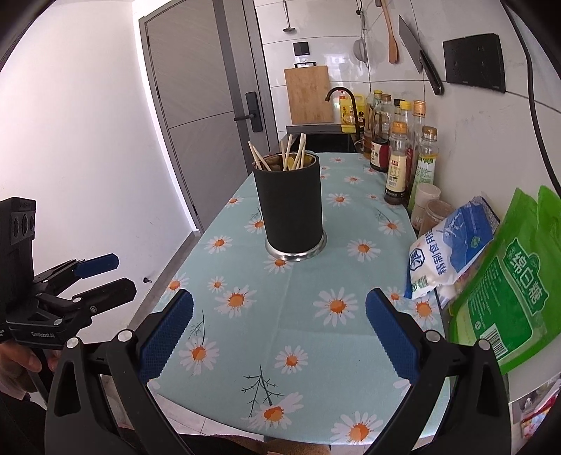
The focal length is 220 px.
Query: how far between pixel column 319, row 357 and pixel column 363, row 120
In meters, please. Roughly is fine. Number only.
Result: 1.18
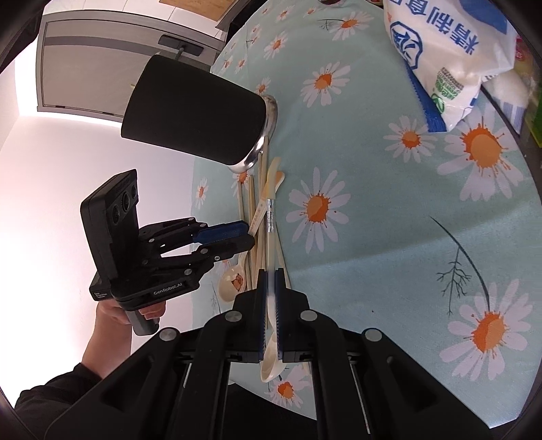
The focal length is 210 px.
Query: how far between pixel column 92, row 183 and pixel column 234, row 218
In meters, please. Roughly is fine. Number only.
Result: 1.49
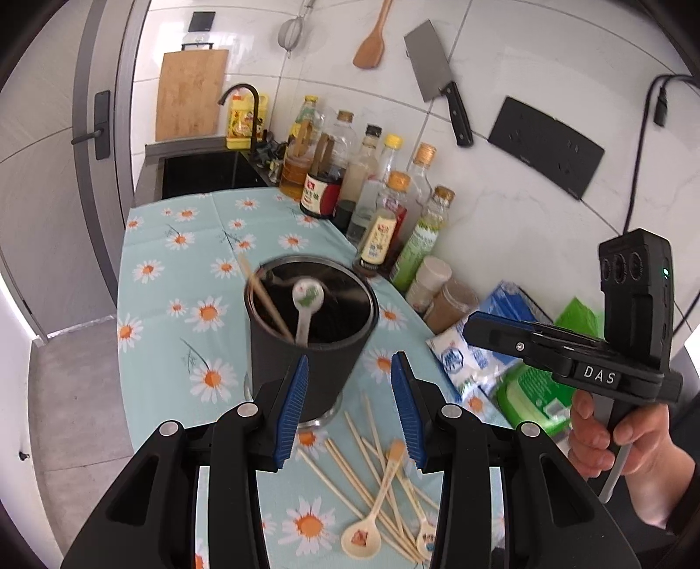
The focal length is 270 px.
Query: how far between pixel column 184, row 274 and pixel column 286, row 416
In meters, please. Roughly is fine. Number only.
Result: 0.41
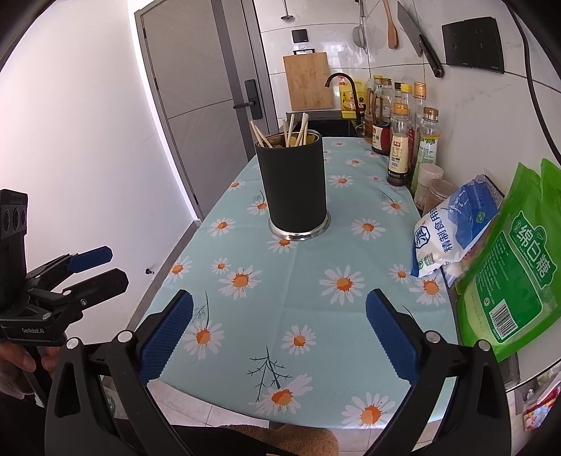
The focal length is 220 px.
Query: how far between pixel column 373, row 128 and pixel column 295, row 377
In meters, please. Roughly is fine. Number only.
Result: 0.70
